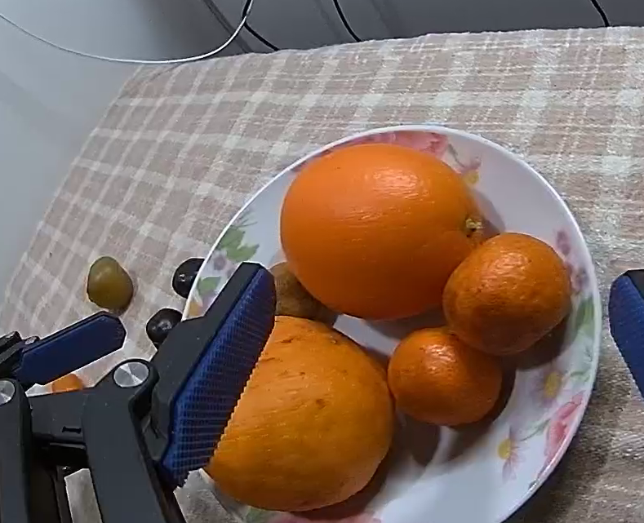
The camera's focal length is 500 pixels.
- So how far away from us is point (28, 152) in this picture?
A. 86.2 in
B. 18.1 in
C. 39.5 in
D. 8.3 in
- B.
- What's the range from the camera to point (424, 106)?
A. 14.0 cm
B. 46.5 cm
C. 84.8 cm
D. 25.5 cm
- D.
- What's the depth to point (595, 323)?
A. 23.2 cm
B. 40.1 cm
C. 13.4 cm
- C.
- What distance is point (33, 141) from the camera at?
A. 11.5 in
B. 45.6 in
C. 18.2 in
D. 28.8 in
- C.
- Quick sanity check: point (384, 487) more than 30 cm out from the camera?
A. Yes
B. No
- B.
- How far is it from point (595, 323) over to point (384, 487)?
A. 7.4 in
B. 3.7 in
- B.
